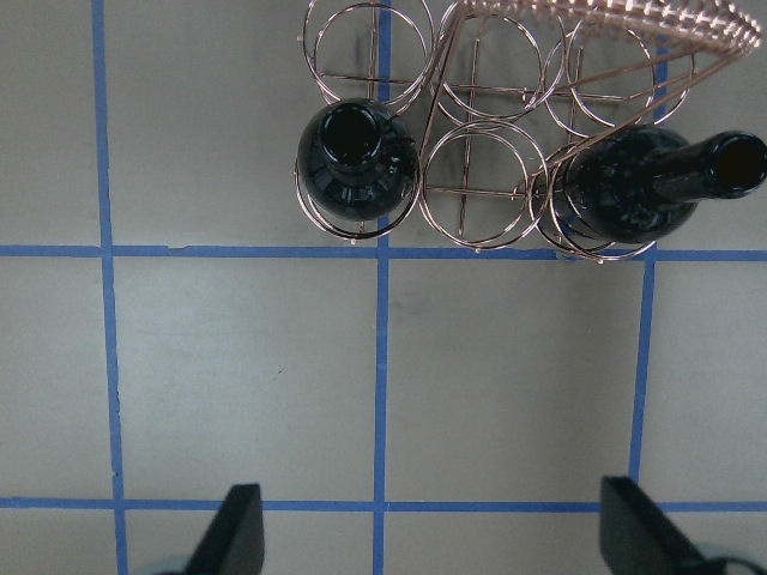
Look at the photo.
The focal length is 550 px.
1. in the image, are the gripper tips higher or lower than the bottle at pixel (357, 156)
lower
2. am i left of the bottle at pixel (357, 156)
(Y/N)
N
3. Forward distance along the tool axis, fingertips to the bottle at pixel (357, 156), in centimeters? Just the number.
8.3
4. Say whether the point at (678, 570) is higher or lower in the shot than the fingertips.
lower
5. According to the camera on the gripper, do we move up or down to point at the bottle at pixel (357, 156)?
up
